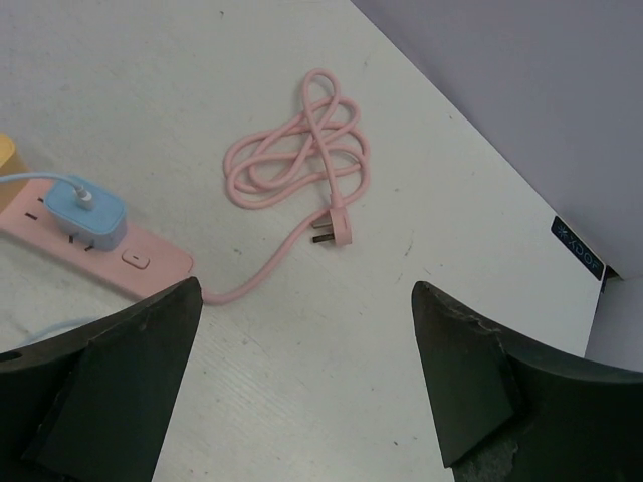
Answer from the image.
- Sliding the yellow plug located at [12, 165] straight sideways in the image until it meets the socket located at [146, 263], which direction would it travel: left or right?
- Right
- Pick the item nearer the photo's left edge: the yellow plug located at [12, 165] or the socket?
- The yellow plug
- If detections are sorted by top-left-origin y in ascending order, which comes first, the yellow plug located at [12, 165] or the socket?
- The yellow plug
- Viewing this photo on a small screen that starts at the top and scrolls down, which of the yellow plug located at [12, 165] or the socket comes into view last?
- The socket
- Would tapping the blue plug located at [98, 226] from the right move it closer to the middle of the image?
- No
